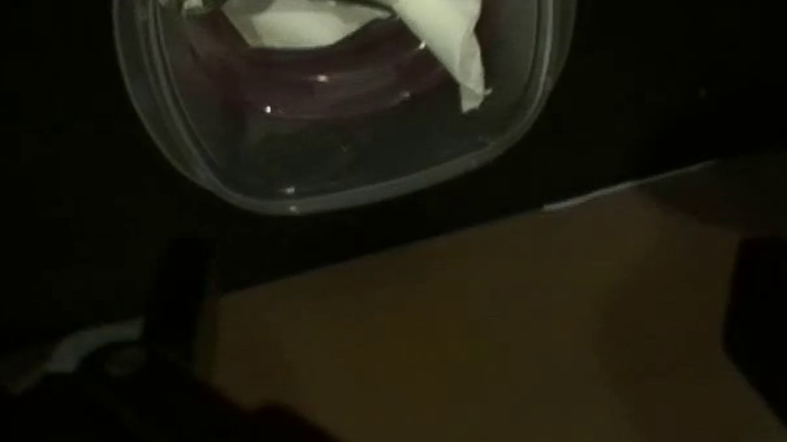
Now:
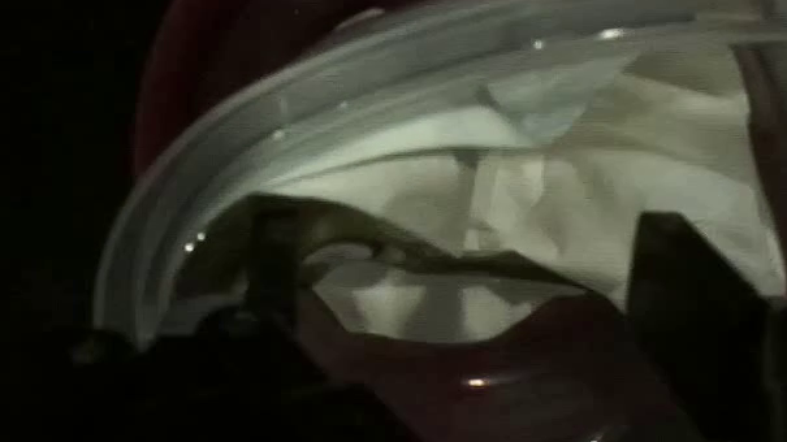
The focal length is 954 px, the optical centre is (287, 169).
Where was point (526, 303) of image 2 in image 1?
[354, 23]
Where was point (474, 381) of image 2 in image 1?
[323, 77]
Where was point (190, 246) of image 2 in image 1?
out of view
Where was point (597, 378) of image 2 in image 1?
[395, 63]
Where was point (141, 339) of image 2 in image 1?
[137, 19]
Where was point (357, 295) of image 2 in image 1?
[252, 17]
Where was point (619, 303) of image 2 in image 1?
[396, 10]
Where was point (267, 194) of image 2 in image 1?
out of view
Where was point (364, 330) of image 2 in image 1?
[258, 40]
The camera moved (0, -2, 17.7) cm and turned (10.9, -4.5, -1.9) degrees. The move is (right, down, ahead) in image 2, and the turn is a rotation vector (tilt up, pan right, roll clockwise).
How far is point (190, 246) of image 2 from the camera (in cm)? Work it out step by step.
In image 1: out of view, so can't triangulate
Depth by eye ≈ 16.3 cm
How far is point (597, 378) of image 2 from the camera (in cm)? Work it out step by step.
In image 1: (395, 63)
Lens distortion: small
Without the rotation = (395, 63) rotated by (-10.9, 4.5, 1.9) degrees = (472, 250)
Disparity in y = 250 - 378 = -128 px
Pixels from centre = 250 - 169 = 81 px
Depth = (focal length × move down - pixels from centre × move ahead) / disparity = (954 × (-2) - 81 × 17.7) / (-128) = (-1908 - 1433.7) / (-128) = -3341.7 / (-128) = 26.1 cm
